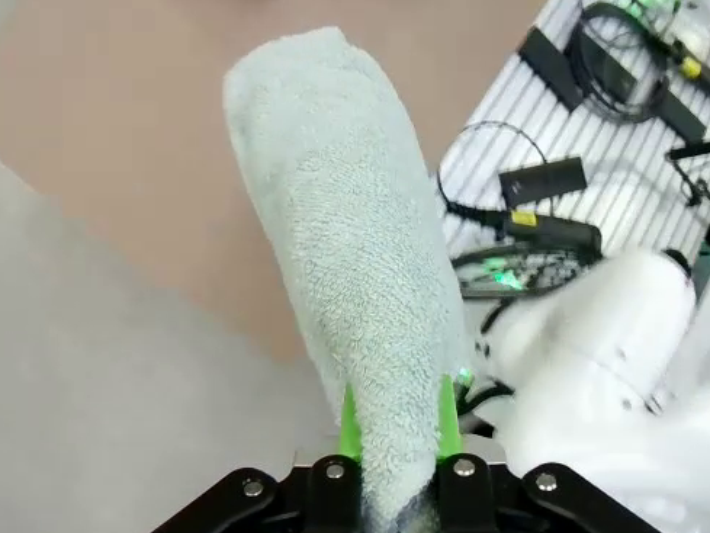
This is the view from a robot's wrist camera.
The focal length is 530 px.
How much distance separates the camera from the rack at 606,163, in inches? No need to be exact. -> 32
Of the mint green cone towel at 346,206 and pixel 22,513, is the latter farther from the camera? True or false? -> true
What is the distance between the camera and pixel 288,452, in inches? No need to be exact. -> 60
the depth at pixel 426,79, in inches? No need to be exact. -> 25
Between the rack at 606,163 and pixel 318,106, how far is it, in inches? No need to be exact. -> 31
